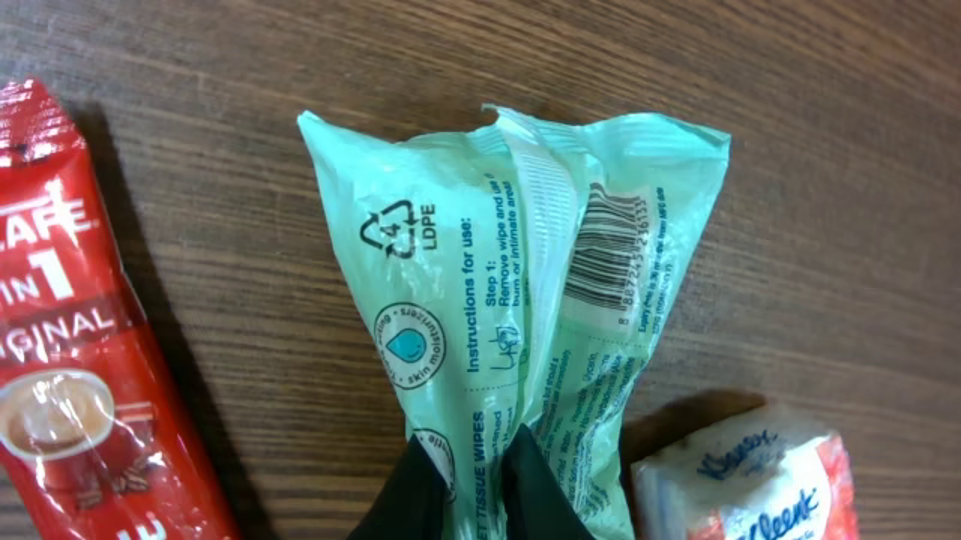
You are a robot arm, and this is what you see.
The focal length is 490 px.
- Quick one: fingertip distance to the green packet at (518, 225)? Measure in inches. No need to be exact.
- Approximately 2in.
